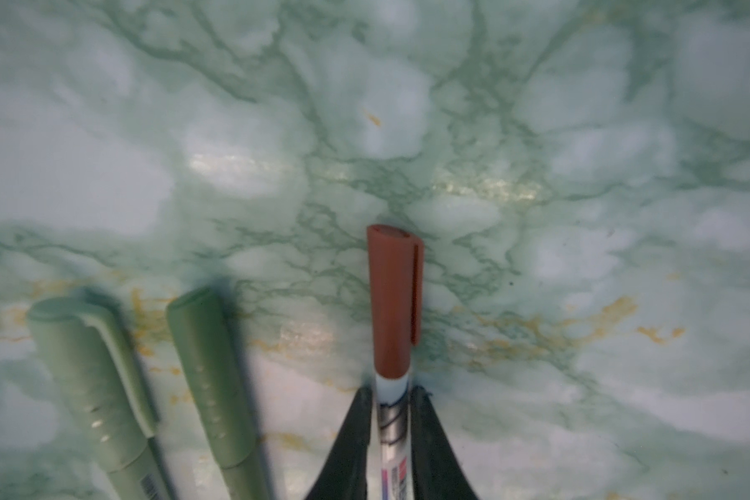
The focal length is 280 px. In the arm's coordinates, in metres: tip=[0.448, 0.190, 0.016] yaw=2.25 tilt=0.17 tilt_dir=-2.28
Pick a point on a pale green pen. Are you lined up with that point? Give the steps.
Pale green pen: pixel (81, 344)
Spot straight below the gripper: (387, 396)
Offset right in the image ≈ -0.088 m
Offset up in the image ≈ 0.025 m
Image right, in the arm's axes = (cos(yaw), sin(yaw)) = (cos(2.25), sin(2.25)) = (-0.628, 0.778)
Image up, in the arm's axes = (-sin(yaw), cos(yaw)) = (-0.778, -0.628)
Move = offset right * image right + offset up * image up = -0.088 * (-0.628, 0.778) + 0.025 * (-0.778, -0.628) = (0.036, -0.084) m
Goal = tip + move = (0.448, 0.190) + (0.036, -0.084) = (0.484, 0.106) m
Distance to move = sqrt(0.036^2 + (-0.084)^2) = 0.091 m
Lined up (within 0.02 m)? 0.091 >= 0.02, so no
